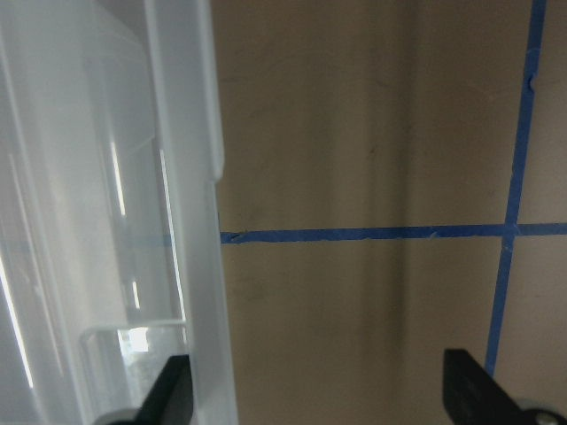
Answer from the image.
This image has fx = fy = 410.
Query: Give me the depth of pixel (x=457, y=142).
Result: Approx. 31.1 cm
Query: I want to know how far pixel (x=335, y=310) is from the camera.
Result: Approx. 35.0 cm
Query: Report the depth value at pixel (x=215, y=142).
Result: Approx. 30.5 cm
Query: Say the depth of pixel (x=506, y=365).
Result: Approx. 37.0 cm
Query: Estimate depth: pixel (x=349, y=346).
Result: Approx. 36.1 cm
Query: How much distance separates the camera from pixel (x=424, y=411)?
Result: Approx. 38.3 cm
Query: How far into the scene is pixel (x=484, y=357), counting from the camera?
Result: Approx. 36.7 cm
